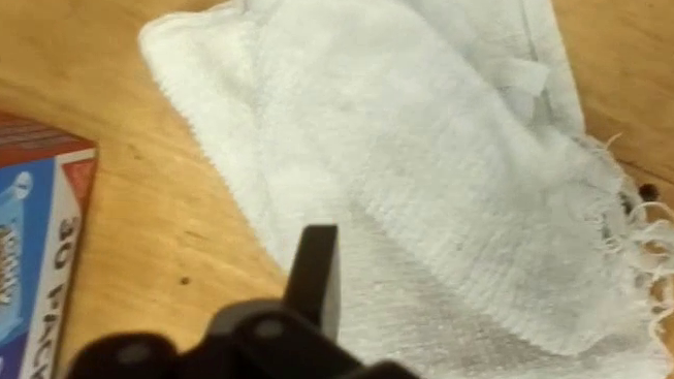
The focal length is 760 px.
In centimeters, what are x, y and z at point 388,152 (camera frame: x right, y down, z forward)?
(2.1, -1.5, 30.5)

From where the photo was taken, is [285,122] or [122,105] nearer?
[285,122]

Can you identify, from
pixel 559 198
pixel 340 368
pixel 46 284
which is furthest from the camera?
pixel 46 284

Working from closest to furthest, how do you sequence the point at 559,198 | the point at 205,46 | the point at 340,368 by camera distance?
the point at 340,368 → the point at 559,198 → the point at 205,46

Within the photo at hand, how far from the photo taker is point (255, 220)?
35.9cm

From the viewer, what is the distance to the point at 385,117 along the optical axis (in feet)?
0.994

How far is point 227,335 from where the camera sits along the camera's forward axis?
0.386 ft

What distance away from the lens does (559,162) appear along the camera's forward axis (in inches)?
12.02

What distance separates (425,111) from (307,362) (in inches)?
8.05

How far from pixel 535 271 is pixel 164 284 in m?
0.187

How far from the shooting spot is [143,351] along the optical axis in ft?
0.361

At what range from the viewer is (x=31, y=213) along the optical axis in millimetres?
335

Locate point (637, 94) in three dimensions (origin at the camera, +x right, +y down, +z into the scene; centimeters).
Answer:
(13.5, -4.3, 32.8)

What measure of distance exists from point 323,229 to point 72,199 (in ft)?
0.814

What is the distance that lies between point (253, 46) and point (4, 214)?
12.0 centimetres

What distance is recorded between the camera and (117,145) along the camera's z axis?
0.382 metres

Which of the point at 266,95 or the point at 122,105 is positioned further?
the point at 122,105

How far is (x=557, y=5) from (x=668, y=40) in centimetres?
5.1

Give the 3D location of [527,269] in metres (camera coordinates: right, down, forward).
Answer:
(0.078, 0.032, 0.306)

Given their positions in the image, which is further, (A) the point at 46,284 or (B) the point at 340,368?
(A) the point at 46,284

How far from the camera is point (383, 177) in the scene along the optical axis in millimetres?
307

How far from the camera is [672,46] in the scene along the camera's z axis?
12.65 inches

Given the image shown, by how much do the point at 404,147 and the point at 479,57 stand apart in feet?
0.186
